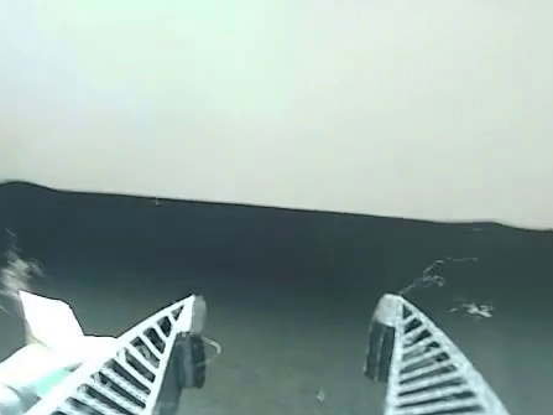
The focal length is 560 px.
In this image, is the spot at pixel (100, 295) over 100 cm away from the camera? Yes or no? No.
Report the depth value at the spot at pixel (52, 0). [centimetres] Approx. 36.9 cm.
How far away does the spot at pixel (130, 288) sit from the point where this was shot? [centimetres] Approx. 43.9 cm.
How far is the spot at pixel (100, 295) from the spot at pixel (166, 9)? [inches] Approx. 8.7 in.
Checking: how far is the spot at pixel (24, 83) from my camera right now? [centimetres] Approx. 41.2 cm.
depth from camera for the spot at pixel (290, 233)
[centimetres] Approx. 46.5 cm.
